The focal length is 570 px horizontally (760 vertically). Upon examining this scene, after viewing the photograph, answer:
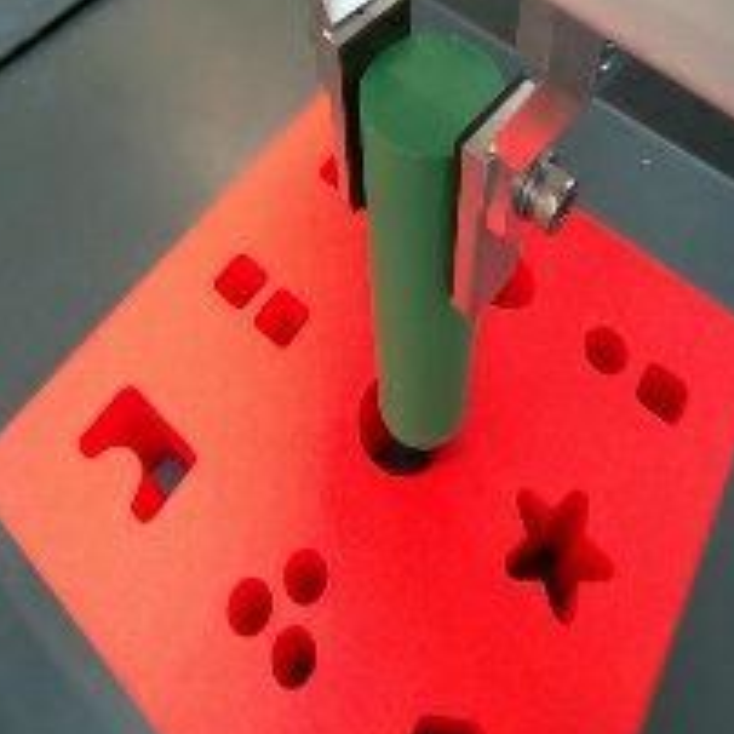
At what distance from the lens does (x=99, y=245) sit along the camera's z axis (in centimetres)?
32.1

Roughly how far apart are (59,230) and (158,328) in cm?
13.1

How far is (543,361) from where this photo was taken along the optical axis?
0.23 m

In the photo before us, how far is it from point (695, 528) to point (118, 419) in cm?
22.3

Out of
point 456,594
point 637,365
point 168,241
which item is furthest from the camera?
point 168,241

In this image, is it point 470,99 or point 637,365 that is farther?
point 637,365

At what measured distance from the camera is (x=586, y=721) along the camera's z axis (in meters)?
0.18

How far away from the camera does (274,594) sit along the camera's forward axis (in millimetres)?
195

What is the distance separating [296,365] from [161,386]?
0.05m

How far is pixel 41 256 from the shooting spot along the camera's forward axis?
1.046 feet

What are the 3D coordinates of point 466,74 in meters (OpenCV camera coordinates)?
(0.023, -0.050, 0.127)

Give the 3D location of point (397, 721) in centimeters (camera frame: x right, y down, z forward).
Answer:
(1.0, 8.3, 17.8)

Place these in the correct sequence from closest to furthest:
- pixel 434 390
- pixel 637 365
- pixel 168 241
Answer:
pixel 434 390 < pixel 637 365 < pixel 168 241

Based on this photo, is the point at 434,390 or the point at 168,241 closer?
the point at 434,390

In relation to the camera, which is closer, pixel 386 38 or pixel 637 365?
pixel 386 38

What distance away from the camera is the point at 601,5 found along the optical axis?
0.07 m

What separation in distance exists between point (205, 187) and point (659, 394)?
258 mm

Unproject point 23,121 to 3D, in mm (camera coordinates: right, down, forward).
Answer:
(-217, -117, 363)

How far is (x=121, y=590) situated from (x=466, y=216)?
154 mm

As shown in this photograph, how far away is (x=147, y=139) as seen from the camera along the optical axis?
0.35m

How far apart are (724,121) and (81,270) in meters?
0.37

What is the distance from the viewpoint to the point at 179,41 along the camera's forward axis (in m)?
0.39

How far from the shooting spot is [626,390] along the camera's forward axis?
0.727 feet
